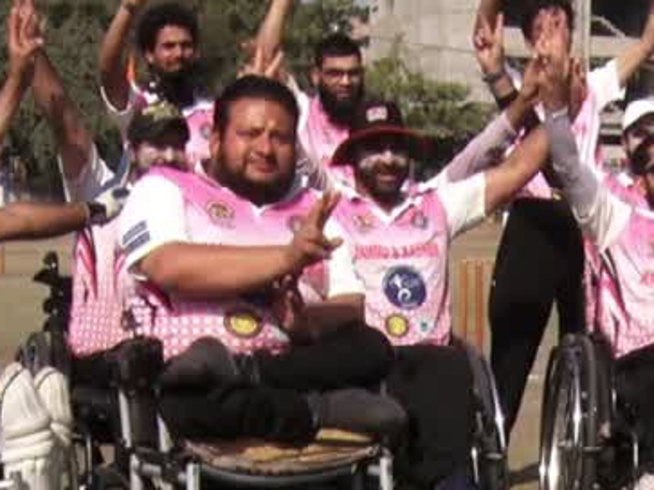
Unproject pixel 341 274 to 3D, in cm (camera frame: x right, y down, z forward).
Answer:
(4, 8, 539)

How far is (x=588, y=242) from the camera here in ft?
21.7

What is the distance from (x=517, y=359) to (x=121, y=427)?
8.16 ft

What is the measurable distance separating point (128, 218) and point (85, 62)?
1500 inches

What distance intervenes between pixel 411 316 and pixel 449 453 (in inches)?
22.1

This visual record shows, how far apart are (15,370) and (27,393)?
0.42 feet

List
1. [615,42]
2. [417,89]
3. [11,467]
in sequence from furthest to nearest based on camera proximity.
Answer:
[615,42], [417,89], [11,467]

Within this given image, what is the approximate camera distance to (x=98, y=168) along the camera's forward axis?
6.76 m

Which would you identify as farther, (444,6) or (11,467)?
(444,6)

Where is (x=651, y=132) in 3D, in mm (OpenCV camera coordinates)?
(1110, -390, 6697)

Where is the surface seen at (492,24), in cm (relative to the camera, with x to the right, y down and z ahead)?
(58, -78, 693)

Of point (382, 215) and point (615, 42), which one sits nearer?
point (382, 215)

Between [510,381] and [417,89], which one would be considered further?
[417,89]

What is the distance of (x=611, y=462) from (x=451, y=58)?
5760 cm

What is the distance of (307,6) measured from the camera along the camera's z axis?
183ft

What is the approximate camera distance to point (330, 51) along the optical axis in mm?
6730

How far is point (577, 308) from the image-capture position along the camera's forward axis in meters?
7.27

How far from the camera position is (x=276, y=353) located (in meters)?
5.06

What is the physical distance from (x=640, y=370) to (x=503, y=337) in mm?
1031

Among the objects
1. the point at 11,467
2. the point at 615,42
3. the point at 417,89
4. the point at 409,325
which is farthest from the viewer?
the point at 615,42

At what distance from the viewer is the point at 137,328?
5276 mm

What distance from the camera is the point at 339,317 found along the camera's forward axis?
17.2 ft

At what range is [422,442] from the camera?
5.82 meters
